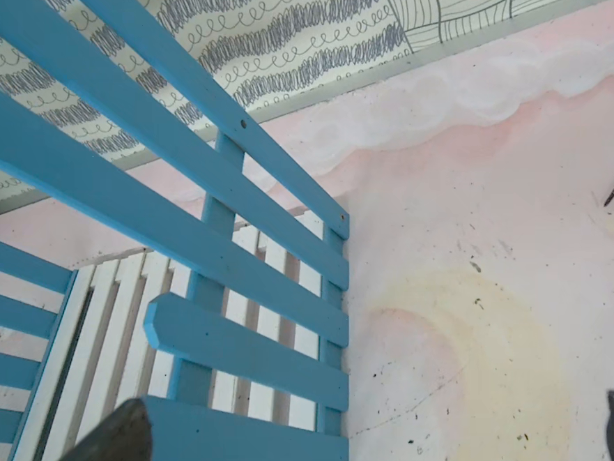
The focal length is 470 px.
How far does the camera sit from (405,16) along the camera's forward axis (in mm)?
404

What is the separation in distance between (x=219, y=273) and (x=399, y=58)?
304 millimetres

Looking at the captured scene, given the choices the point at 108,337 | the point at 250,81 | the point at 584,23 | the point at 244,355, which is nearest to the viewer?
the point at 244,355

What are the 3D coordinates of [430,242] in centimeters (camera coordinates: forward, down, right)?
(34.1, 0.7, 9.2)

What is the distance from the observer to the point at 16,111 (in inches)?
6.43

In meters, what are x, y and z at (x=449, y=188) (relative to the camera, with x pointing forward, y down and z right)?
(0.348, -0.030, 0.110)

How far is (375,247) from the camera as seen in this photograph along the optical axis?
362mm

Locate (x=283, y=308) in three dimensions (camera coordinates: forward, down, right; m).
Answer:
(0.286, 0.040, -0.012)

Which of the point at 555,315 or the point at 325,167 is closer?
the point at 555,315

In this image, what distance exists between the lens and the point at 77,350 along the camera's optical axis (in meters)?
0.451

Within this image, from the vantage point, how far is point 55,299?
531 mm

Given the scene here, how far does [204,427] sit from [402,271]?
0.176m

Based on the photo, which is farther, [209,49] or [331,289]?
[209,49]

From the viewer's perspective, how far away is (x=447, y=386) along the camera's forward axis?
0.978ft

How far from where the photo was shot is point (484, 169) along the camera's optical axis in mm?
339

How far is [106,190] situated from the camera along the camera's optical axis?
190mm

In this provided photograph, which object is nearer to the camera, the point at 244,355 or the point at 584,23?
the point at 244,355

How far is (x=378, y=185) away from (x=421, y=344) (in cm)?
12.6

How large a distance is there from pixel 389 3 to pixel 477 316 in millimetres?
261

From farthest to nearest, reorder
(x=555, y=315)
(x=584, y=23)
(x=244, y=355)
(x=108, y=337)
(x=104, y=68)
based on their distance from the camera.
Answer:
(x=108, y=337) > (x=584, y=23) > (x=555, y=315) > (x=244, y=355) > (x=104, y=68)

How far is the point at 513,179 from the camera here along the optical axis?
1.061 feet

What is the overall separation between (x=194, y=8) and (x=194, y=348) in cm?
30.6

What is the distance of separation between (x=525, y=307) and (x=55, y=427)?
1.211 ft
